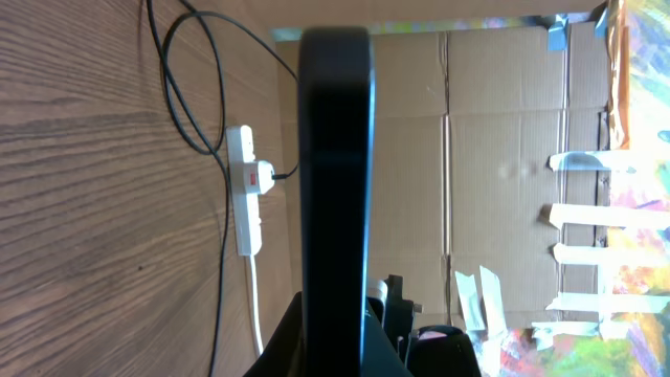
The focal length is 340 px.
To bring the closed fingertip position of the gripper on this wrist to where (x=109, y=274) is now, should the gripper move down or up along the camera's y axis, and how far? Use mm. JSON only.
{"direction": "down", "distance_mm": 32}

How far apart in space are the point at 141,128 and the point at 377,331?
0.314 metres

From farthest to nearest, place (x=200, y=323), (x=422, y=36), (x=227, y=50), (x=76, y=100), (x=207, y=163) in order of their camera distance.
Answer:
(x=422, y=36)
(x=227, y=50)
(x=207, y=163)
(x=200, y=323)
(x=76, y=100)

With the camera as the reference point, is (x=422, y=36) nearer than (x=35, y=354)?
No

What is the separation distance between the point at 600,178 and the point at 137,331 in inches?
42.70

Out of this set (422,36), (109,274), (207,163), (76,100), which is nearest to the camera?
(76,100)

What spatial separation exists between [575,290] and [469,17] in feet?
2.603

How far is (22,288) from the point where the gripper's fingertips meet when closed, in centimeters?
20.4

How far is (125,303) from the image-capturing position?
0.275 metres

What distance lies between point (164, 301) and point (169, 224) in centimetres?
7.5

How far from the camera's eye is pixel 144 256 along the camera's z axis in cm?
30.4

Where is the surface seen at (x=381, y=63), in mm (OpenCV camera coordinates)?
(120, -330, 890)

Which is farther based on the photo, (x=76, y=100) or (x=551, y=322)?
(x=551, y=322)

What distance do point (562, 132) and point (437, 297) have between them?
0.560 metres

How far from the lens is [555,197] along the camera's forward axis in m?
0.915

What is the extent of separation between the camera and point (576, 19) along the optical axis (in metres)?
0.856

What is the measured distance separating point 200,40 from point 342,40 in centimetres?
45.9

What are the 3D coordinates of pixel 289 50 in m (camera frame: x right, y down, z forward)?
(-0.121, -0.361, 0.885)

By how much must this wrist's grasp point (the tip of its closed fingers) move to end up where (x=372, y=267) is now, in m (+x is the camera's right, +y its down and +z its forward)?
(0.103, 0.186, 0.863)

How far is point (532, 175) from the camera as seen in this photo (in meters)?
0.911

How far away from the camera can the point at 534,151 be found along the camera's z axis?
903mm

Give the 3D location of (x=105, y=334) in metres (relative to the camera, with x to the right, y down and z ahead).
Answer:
(-0.173, 0.109, 0.253)

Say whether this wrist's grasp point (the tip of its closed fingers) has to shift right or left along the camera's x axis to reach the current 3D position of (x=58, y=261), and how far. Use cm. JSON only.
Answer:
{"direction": "left", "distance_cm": 17.7}

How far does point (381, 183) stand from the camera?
929 millimetres

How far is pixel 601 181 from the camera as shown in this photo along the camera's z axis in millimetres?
905

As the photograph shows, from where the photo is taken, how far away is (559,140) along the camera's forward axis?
89.7 centimetres
